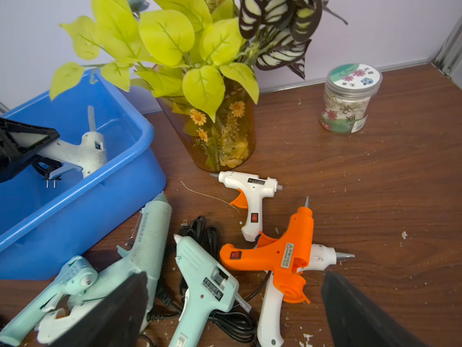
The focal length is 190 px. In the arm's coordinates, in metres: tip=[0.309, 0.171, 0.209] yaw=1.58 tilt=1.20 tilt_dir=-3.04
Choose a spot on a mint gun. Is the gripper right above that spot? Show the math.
Mint gun: at (201, 276)
Spot straight below the gripper: (267, 327)
Gap right in the image ≈ -0.070 m
Gap up in the image ≈ 0.046 m
Image right, in the arm's axes = (cos(yaw), sin(yaw)) = (cos(1.58), sin(1.58)) = (-0.009, 1.000)
Image up, in the arm's axes = (-sin(yaw), cos(yaw)) = (-1.000, -0.009)
Move = gap right × image right + gap up × image up = -0.070 × (-0.009, 1.000) + 0.046 × (-1.000, -0.009) = (-0.045, -0.070) m
Target = tip + move = (0.309, 0.171) + (-0.045, -0.070) = (0.264, 0.101) m
Distance to move = √((-0.045)² + (-0.070)²) = 0.083 m
Lined up (within 0.02 m)? 0.083 ≥ 0.02, so no
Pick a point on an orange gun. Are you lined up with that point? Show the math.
Orange gun: at (277, 255)
Spot straight below the gripper: (267, 327)
Gap right in the image ≈ 0.023 m
Gap up in the image ≈ 0.063 m
Image right, in the arm's axes = (cos(yaw), sin(yaw)) = (cos(1.58), sin(1.58)) = (-0.009, 1.000)
Image up, in the arm's axes = (-sin(yaw), cos(yaw)) = (-1.000, -0.009)
Move = gap right × image right + gap up × image up = 0.023 × (-0.009, 1.000) + 0.063 × (-1.000, -0.009) = (-0.063, 0.022) m
Target = tip + move = (0.309, 0.171) + (-0.063, 0.022) = (0.246, 0.193) m
Distance to move = √((-0.063)² + 0.022²) = 0.067 m
Lined up (within 0.02 m)? 0.067 ≥ 0.02, so no
